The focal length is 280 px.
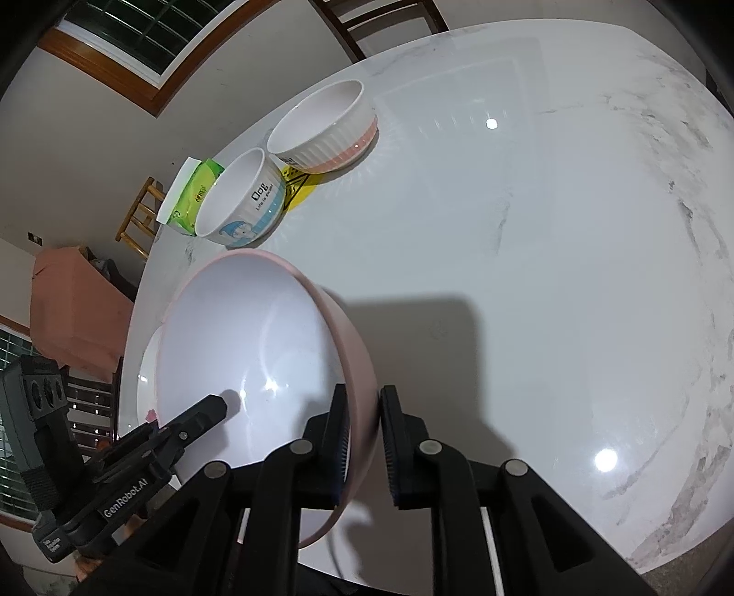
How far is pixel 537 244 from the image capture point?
0.15 metres

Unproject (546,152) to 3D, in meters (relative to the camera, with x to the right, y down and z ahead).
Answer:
(0.141, -0.126, 0.154)

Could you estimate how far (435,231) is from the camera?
0.18 metres

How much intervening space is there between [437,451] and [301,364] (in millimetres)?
120

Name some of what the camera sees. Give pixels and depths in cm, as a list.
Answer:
- pink bowl [260,336]: 17.7 cm

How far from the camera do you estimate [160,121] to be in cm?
78.2

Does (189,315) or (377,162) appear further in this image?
(377,162)

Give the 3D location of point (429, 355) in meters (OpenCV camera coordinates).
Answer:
(0.040, 0.023, 0.163)

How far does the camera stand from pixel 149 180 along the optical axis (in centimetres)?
102.1

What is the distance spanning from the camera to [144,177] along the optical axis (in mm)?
1037

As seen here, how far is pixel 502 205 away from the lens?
16.4 centimetres

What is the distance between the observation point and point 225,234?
0.24 m

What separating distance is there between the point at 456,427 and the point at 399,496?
9.0cm

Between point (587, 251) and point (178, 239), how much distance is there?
2.098ft

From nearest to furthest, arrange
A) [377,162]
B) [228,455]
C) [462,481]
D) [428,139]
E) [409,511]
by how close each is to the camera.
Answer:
[462,481], [409,511], [228,455], [428,139], [377,162]

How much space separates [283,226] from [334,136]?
112 mm

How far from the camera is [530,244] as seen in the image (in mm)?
148
